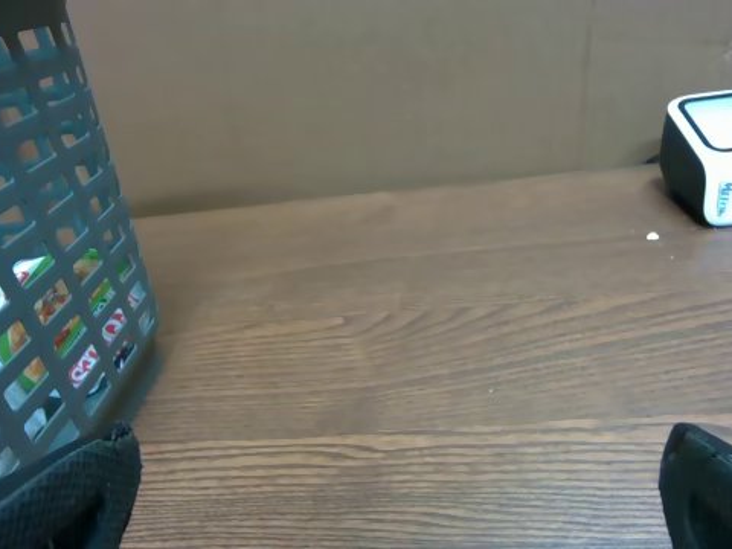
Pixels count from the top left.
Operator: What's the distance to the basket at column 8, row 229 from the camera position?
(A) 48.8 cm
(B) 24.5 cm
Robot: (B)
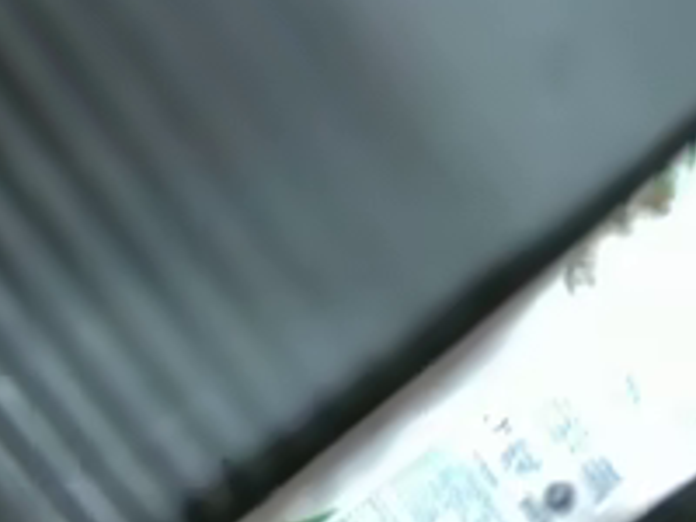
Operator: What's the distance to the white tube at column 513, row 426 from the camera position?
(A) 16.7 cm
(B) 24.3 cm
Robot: (B)
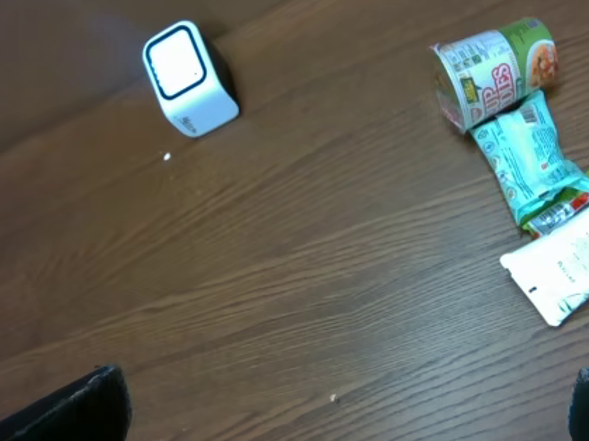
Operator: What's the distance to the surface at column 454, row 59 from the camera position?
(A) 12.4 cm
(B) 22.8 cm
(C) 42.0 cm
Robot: (C)
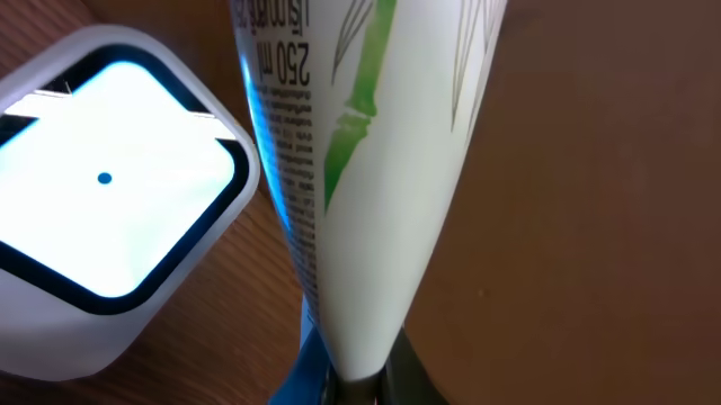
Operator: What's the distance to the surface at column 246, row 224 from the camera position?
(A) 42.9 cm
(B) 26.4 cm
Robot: (B)
